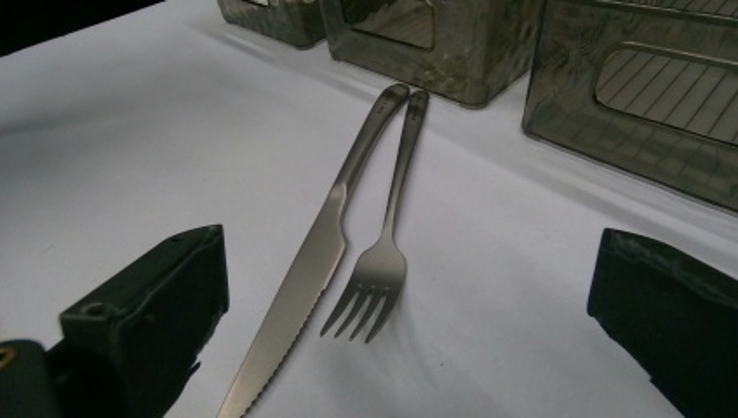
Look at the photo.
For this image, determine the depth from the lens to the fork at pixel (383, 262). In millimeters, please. 171 millimeters.
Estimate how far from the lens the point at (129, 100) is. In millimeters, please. 322 millimeters.
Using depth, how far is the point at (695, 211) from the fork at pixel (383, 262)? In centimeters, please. 14.0 centimeters.
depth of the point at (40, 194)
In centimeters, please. 24.8 centimeters.
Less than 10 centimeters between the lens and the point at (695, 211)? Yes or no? No.
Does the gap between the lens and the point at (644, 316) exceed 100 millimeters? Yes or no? No.
